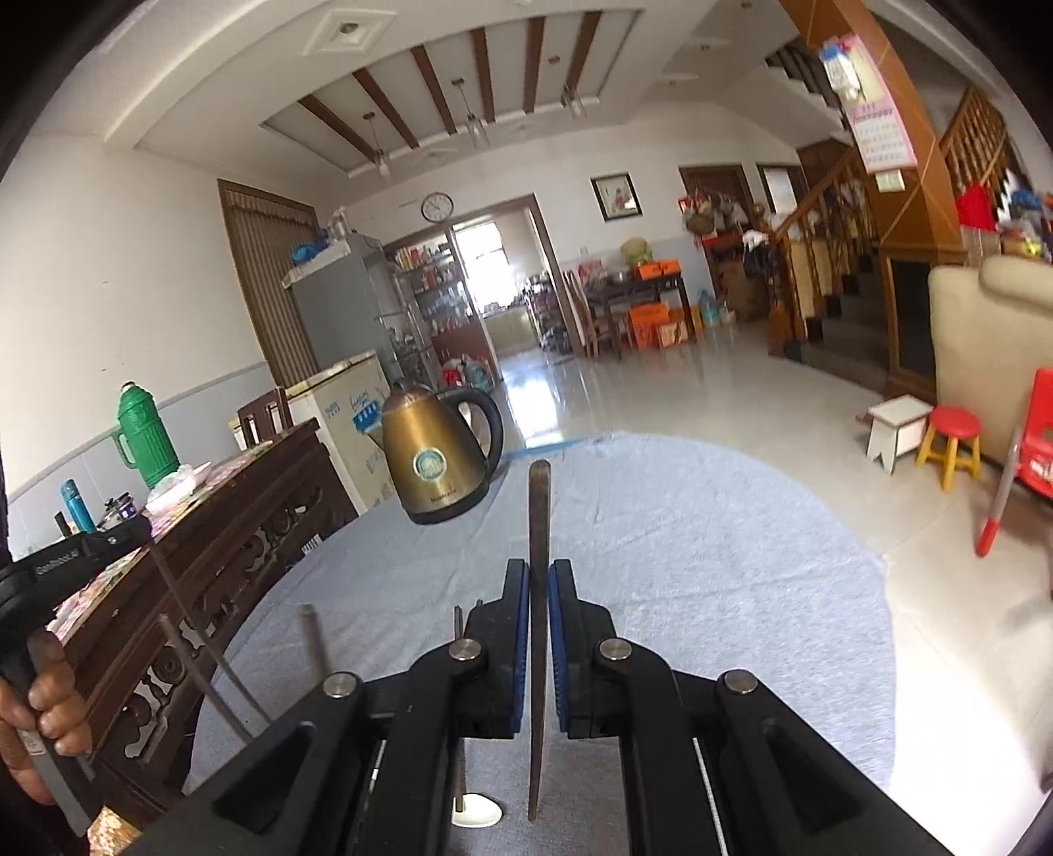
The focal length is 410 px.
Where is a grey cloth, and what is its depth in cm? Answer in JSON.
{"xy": [715, 563], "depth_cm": 37.8}
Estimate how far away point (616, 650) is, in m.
0.079
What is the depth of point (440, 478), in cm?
63.4
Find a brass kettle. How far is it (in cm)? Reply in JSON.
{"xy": [440, 471], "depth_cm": 63.2}
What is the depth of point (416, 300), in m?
4.212
